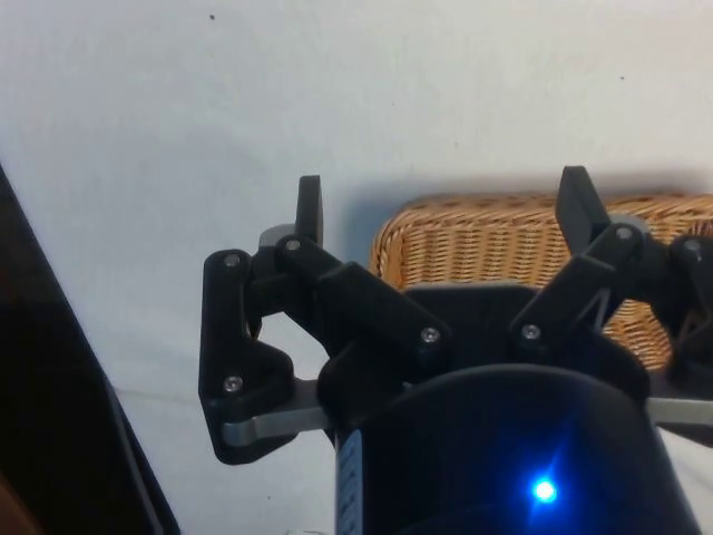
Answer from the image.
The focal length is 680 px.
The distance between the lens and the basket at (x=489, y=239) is 0.547 m.
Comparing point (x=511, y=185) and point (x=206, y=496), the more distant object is point (x=206, y=496).
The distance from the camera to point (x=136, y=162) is 0.498 m.
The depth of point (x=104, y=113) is 0.471 m.
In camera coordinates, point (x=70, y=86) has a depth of 0.456 m.
